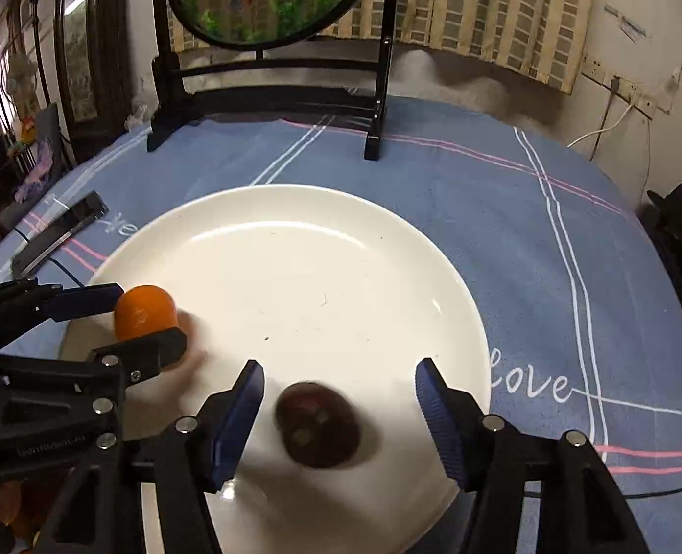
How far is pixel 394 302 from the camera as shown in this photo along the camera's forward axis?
182 millimetres

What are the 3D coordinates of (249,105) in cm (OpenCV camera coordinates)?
(-13.2, -25.1, 37.6)

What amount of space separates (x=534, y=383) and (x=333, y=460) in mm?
131

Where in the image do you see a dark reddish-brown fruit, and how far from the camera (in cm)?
(317, 426), 10.9 cm

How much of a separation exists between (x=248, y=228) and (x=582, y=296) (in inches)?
10.91

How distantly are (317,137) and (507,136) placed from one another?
0.961ft

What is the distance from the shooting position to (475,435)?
7.0 centimetres

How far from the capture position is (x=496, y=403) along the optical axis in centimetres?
14.7

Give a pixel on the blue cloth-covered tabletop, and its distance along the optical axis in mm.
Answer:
[565, 272], 208 mm

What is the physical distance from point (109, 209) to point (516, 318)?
0.413m

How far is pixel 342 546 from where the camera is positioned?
0.309 ft

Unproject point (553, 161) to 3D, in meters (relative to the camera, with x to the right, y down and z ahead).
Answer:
(0.315, -0.176, 0.343)

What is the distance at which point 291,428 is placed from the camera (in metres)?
0.112

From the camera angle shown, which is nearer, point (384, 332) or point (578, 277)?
point (384, 332)

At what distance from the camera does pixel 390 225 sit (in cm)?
19.8

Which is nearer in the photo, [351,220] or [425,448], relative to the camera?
[425,448]

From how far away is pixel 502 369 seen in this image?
0.160 meters

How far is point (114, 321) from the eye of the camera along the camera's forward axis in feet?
0.427

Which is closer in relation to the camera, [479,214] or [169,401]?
[169,401]
